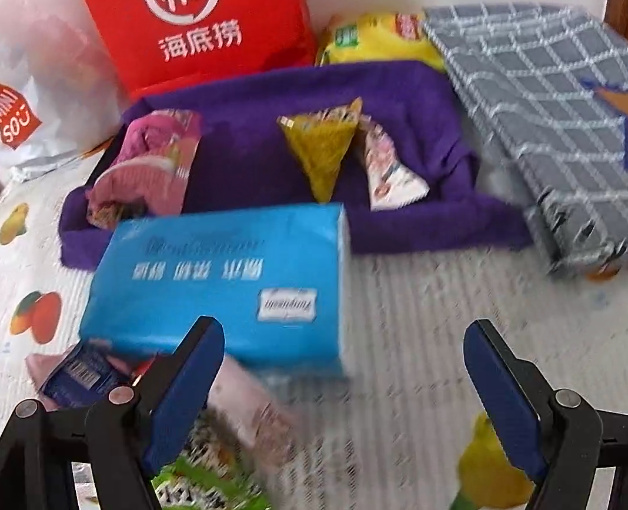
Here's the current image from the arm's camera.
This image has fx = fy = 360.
closer to viewer the small white sachet located at column 391, row 175 vs the blue tissue pack located at column 230, row 285:
blue tissue pack
depth at the purple tray located at column 411, row 102 (inches):
12
estimated depth of the pink snack packet located at column 154, row 161 (inches):
9
the red paper bag located at column 195, row 2 distance from lens (inches):
11
depth to the fruit-print tabletop located at column 394, row 326 (inches):
8
the yellow triangular packet located at column 321, row 155 depth estimate (inches):
10
pixel column 370, row 166 depth beyond pixel column 366, row 337 (inches):
2
